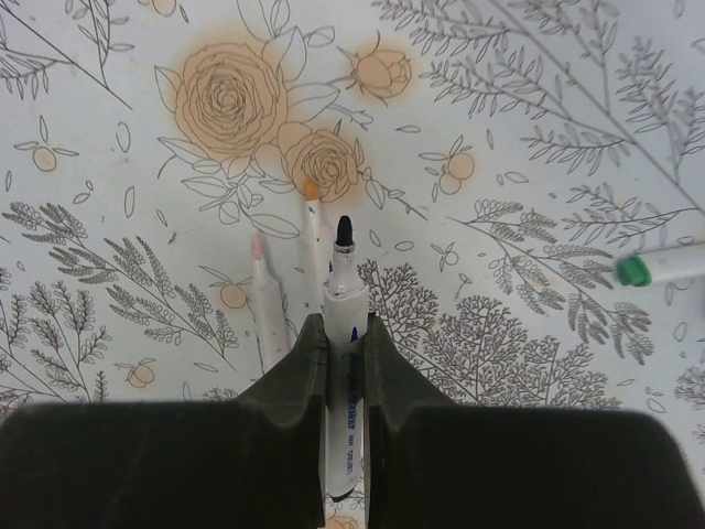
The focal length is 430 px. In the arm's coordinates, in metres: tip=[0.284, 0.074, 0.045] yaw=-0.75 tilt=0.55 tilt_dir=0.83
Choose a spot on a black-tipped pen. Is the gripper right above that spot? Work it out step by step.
Black-tipped pen: pixel (344, 292)
Going straight down, the gripper lands at: (348, 325)
Error right in the picture ~ -0.001 m
Error up in the picture ~ 0.021 m
Picture right, in the arm's axes = (cos(yaw), sin(yaw)) = (cos(-0.75), sin(-0.75)) = (0.732, -0.682)
Picture up, in the arm's axes = (-sin(yaw), cos(yaw)) = (0.682, 0.732)
Move = error right * picture right + error up * picture up = -0.001 * (0.732, -0.682) + 0.021 * (0.682, 0.732) = (0.014, 0.016) m
Goal = tip + move = (0.284, 0.074) + (0.014, 0.016) = (0.298, 0.090) m
Length of the move = sqrt(0.014**2 + 0.016**2) = 0.021 m
Lined up (within 0.02 m)? 0.021 >= 0.02, so no
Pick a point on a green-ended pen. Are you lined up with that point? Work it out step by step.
Green-ended pen: pixel (661, 266)
Going straight down, the gripper lands at: (348, 325)
Error right in the picture ~ 0.121 m
Error up in the picture ~ 0.014 m
Picture right, in the arm's axes = (cos(yaw), sin(yaw)) = (cos(-0.75), sin(-0.75)) = (0.732, -0.682)
Picture up, in the arm's axes = (-sin(yaw), cos(yaw)) = (0.682, 0.732)
Move = error right * picture right + error up * picture up = 0.121 * (0.732, -0.682) + 0.014 * (0.682, 0.732) = (0.098, -0.072) m
Goal = tip + move = (0.284, 0.074) + (0.098, -0.072) = (0.382, 0.002) m
Length of the move = sqrt(0.098**2 + (-0.072)**2) = 0.122 m
Lined up (within 0.02 m)? 0.122 >= 0.02, so no
